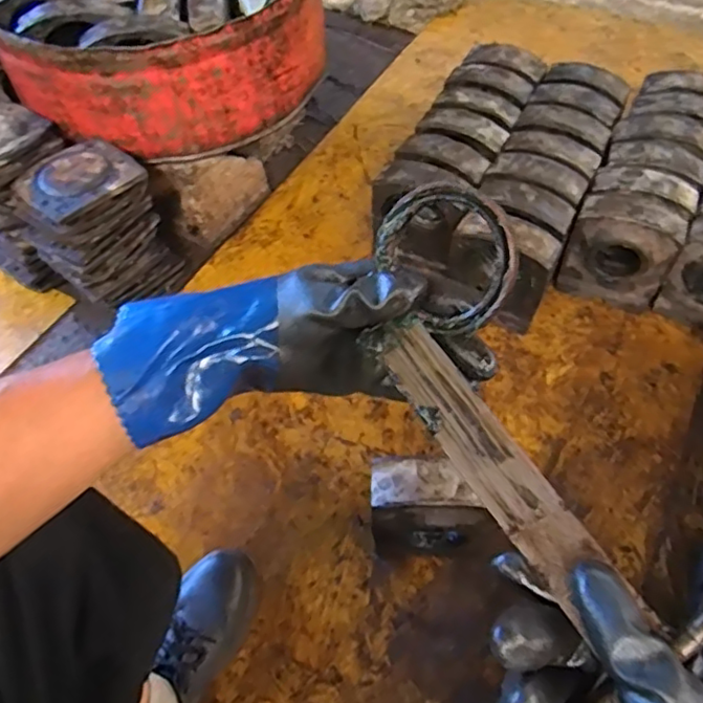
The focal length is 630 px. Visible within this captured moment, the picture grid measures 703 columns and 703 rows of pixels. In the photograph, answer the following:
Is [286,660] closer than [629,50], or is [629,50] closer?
[286,660]

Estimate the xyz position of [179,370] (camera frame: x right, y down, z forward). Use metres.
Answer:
(-0.108, 0.012, 0.402)

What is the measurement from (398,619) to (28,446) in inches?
23.81

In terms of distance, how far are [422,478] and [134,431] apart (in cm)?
41.9

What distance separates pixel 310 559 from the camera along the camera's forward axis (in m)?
0.872

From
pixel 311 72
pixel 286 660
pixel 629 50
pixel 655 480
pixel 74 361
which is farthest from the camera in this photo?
pixel 629 50

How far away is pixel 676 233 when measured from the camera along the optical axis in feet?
3.134

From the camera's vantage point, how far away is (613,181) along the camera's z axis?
1020 mm

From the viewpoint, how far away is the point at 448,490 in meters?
0.729

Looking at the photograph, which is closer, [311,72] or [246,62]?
[246,62]

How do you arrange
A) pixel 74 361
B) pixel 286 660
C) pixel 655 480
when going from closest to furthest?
pixel 74 361, pixel 286 660, pixel 655 480

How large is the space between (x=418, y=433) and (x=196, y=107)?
61.7 centimetres

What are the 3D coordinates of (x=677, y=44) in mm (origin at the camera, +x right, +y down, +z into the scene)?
(835, -786, 1575)

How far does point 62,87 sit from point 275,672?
0.883 m

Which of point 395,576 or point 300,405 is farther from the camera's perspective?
point 300,405

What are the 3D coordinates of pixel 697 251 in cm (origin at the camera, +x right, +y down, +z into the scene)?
(53.6, -15.4, 95.6)

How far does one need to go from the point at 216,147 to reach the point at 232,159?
8.9 cm

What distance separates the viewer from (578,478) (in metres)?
0.923

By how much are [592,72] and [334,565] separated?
1001 millimetres

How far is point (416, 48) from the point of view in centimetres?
156.2

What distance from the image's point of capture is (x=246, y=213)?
48.91 inches

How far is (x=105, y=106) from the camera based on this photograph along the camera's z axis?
0.971m

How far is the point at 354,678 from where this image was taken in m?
0.789
